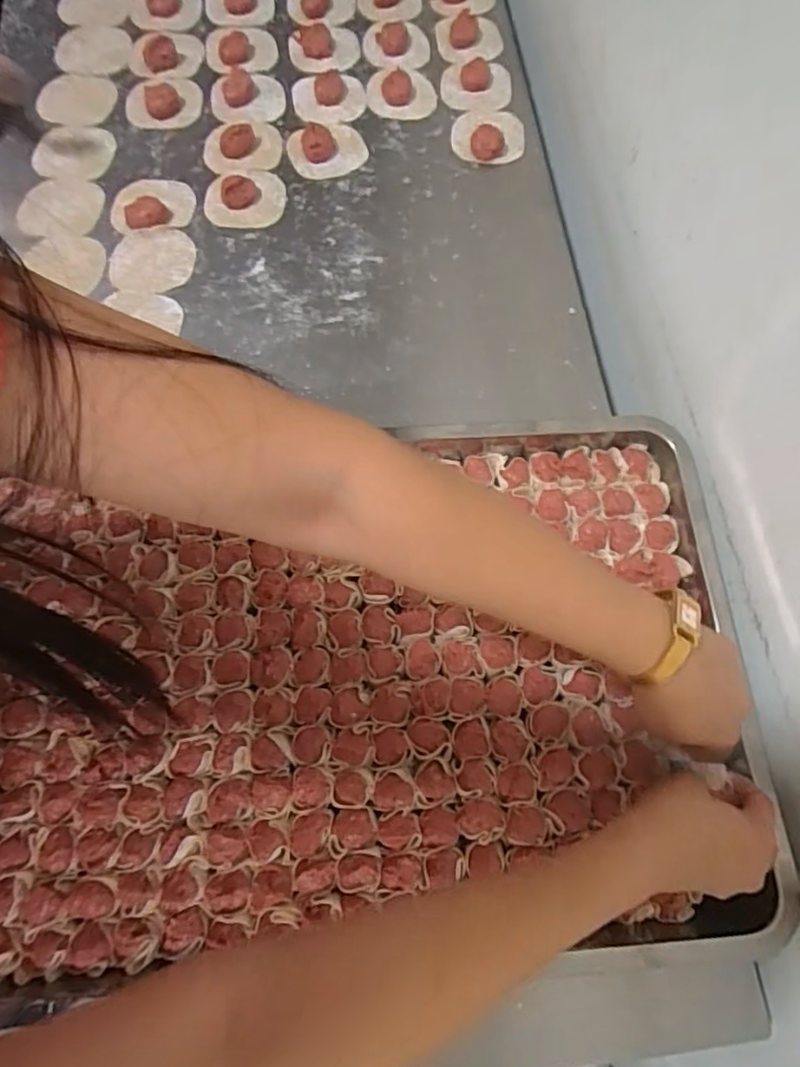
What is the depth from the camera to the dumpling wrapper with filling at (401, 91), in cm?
70.1
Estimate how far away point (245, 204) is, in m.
0.634
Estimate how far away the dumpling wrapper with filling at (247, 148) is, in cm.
66.6
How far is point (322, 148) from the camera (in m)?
0.662
